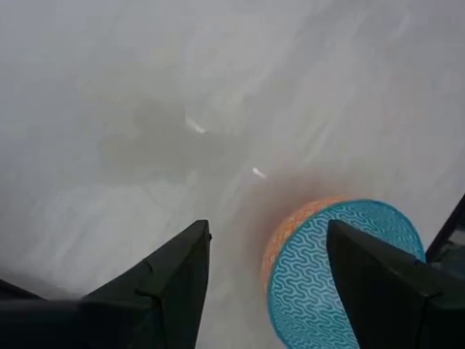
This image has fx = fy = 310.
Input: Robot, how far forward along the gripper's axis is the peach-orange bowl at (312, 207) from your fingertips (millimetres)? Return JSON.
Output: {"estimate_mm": 108}
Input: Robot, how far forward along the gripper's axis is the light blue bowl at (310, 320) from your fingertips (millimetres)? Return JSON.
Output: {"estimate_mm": 74}
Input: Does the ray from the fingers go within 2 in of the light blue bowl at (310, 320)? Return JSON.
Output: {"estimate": false}
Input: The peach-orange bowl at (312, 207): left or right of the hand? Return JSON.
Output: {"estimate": "right"}
